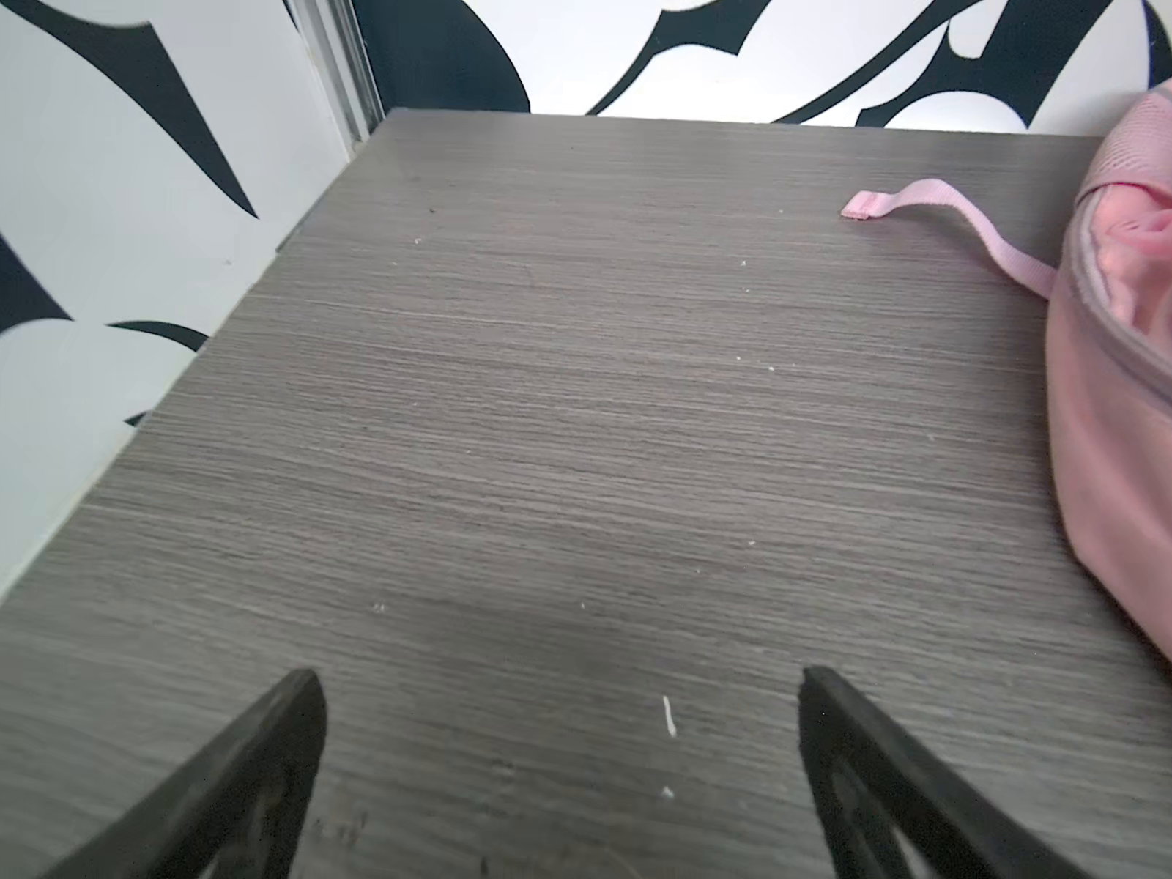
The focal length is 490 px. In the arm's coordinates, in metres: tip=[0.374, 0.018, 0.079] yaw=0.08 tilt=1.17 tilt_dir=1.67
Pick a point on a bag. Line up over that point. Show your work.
Bag: pixel (1126, 444)
Going straight down, the gripper lands at: (560, 766)
Gap right in the image ≈ 0.186 m
Gap up in the image ≈ 0.073 m
Image right, in the arm's axes = (cos(yaw), sin(yaw)) = (cos(0.08), sin(0.08)) = (0.997, 0.080)
Image up, in the arm's axes = (-sin(yaw), cos(yaw)) = (-0.080, 0.997)
Move = gap right × image right + gap up × image up = 0.186 × (0.997, 0.080) + 0.073 × (-0.080, 0.997) = (0.180, 0.088) m
Target = tip + move = (0.374, 0.018) + (0.180, 0.088) = (0.554, 0.106) m
Length of the move = √(0.180² + 0.088²) = 0.200 m
Lined up before the move (within 0.02 m)? 0.200 ≥ 0.02, so no
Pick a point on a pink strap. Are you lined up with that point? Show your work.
Pink strap: pixel (931, 190)
Going straight down, the gripper lands at: (560, 766)
Gap right in the image ≈ 0.210 m
Gap up in the image ≈ 0.243 m
Image right, in the arm's axes = (cos(yaw), sin(yaw)) = (cos(0.08), sin(0.08)) = (0.997, 0.080)
Image up, in the arm's axes = (-sin(yaw), cos(yaw)) = (-0.080, 0.997)
Move = gap right × image right + gap up × image up = 0.210 × (0.997, 0.080) + 0.243 × (-0.080, 0.997) = (0.190, 0.259) m
Target = tip + move = (0.374, 0.018) + (0.190, 0.259) = (0.564, 0.277) m
Length of the move = √(0.190² + 0.259²) = 0.321 m
Lined up (within 0.02 m)? 0.321 ≥ 0.02, so no
